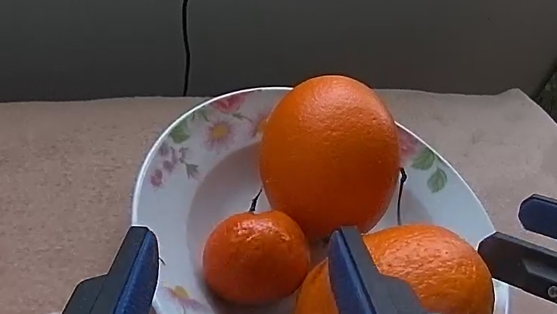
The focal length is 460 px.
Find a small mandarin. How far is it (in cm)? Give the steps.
Position in the image: (257, 256)
Endpoints: (201, 264), (311, 252)
Apparent size = √((311 - 201)² + (264 - 252)²) = 111 px
Real size ≈ 4.2 cm
Distance from the camera = focal length · real size / apparent size = 460 · 4.2 / 111 = 17.4 cm
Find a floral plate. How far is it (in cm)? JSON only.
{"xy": [178, 139], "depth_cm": 20.9}
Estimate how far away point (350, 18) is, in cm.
46.8
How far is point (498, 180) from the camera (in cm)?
30.0
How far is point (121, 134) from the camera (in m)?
0.244
